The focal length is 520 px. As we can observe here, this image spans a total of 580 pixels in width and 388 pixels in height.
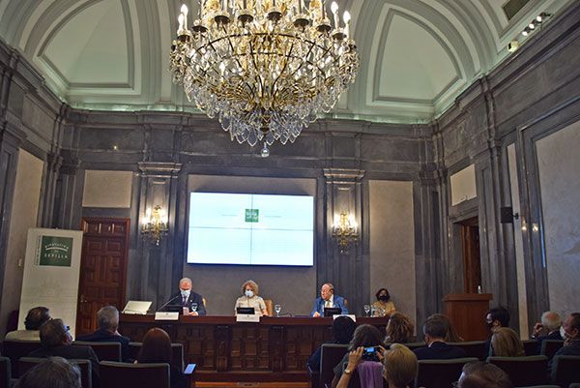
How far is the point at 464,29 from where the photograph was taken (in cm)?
759

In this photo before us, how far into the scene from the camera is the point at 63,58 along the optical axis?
819 centimetres

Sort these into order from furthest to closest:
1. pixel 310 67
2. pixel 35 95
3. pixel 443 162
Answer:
pixel 443 162 → pixel 35 95 → pixel 310 67

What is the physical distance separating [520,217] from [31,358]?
5.58 m

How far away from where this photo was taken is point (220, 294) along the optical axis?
820 cm

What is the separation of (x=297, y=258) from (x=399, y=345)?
606 cm

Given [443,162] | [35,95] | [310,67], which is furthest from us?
[443,162]

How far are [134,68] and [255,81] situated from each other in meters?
4.15

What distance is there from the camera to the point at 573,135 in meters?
5.45

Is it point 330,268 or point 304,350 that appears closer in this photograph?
point 304,350

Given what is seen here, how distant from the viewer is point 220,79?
5332 millimetres

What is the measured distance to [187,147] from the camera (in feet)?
28.2

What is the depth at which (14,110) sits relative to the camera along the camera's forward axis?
6.86 m

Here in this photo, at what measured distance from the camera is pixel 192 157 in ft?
28.1

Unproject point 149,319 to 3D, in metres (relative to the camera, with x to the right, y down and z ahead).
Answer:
(-1.63, 1.46, 6.00)

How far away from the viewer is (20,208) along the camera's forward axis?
7246mm

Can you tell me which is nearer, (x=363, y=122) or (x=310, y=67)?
(x=310, y=67)

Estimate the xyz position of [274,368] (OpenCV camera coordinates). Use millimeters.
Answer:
(-185, 2017, 5984)

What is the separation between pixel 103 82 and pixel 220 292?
4.03 m

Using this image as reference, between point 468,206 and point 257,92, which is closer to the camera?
point 257,92

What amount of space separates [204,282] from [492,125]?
16.0 feet

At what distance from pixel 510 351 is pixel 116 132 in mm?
7148

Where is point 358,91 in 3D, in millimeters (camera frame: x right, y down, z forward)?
(1191, -1791, 9023)
